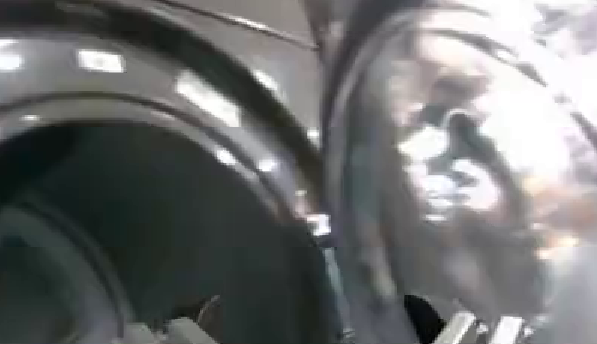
Distance of the point at column 41, row 87 from the lens?
Answer: 372mm
What's the camera depth reading for the point at column 205, row 228?
Answer: 491mm
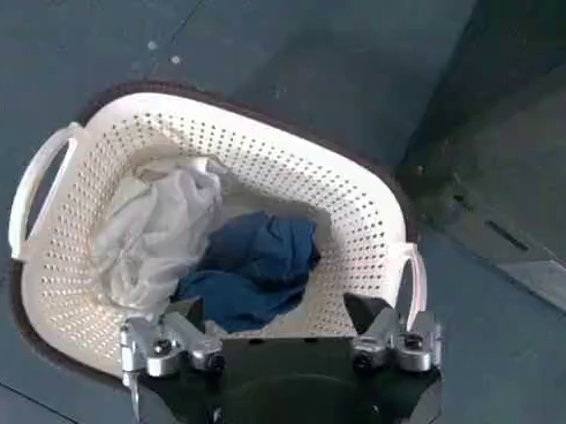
Distance of the laundry basket at column 354, row 206 from the lens?
Answer: 488mm
What's the camera depth reading for the point at column 558, row 319?
Answer: 697mm
